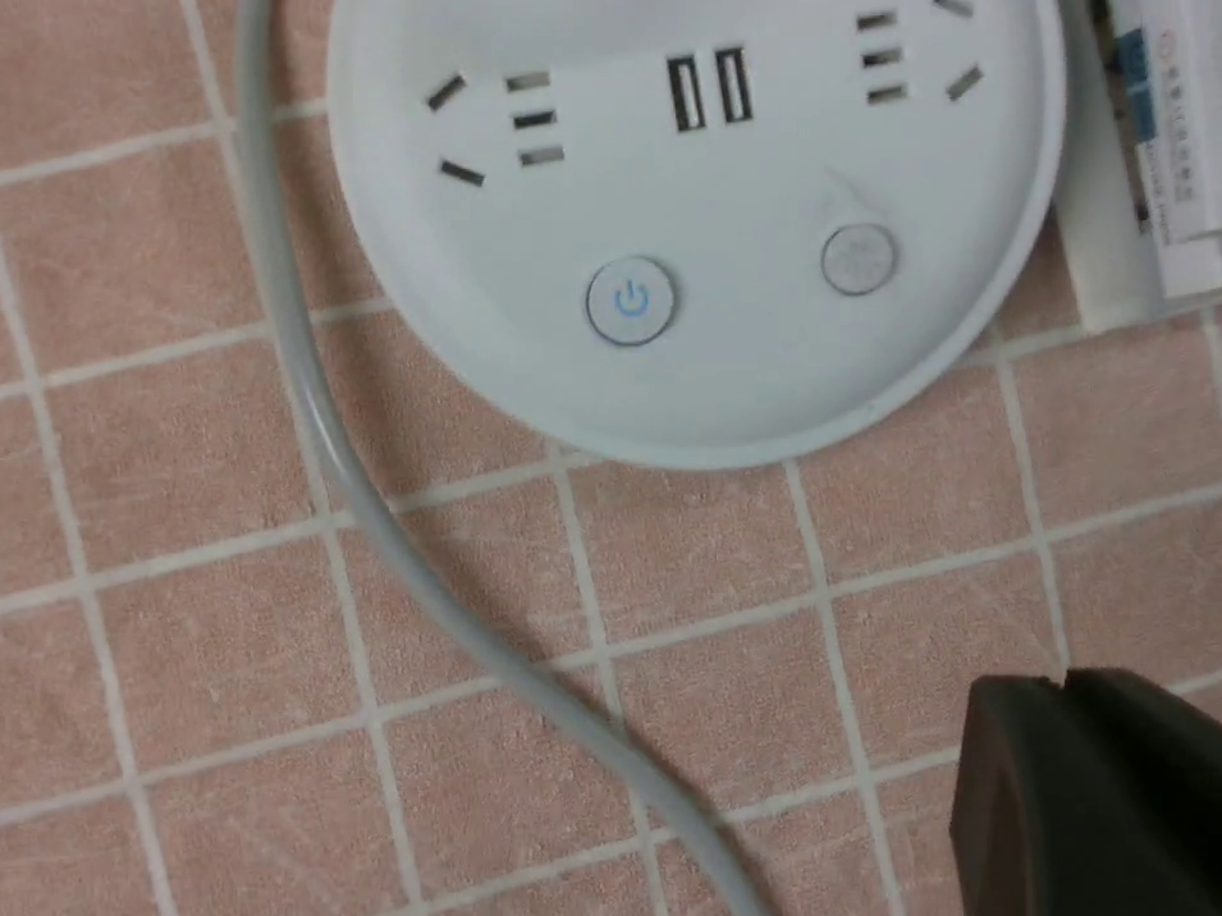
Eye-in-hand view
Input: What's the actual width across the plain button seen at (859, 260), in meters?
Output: 0.015 m
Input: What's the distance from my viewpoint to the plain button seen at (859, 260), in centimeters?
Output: 22.5 cm
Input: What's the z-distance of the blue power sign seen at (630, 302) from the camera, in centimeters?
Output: 21.9 cm
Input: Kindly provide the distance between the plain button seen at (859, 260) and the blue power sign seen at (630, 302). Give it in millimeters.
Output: 46 mm
